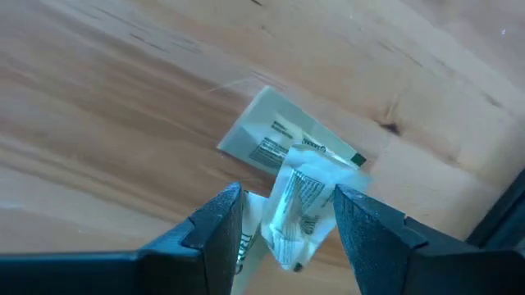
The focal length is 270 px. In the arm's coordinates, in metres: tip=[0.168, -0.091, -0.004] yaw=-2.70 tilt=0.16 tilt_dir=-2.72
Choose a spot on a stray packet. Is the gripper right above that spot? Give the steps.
Stray packet: pixel (274, 126)
Spot straight below the gripper: (292, 194)
Gap right in the image ≈ -0.005 m
Gap up in the image ≈ 0.026 m
Image right, in the arm's axes = (cos(yaw), sin(yaw)) = (cos(-2.70), sin(-2.70)) = (-0.904, -0.427)
Image up, in the arm's axes = (-sin(yaw), cos(yaw)) = (0.427, -0.904)
Move = gap right × image right + gap up × image up = -0.005 × (-0.904, -0.427) + 0.026 × (0.427, -0.904) = (0.016, -0.021) m
Target = tip + move = (0.168, -0.091) + (0.016, -0.021) = (0.184, -0.112) m
Length of the move = √(0.016² + (-0.021)²) = 0.026 m
Lined up (within 0.02 m)? 0.026 ≥ 0.02, so no
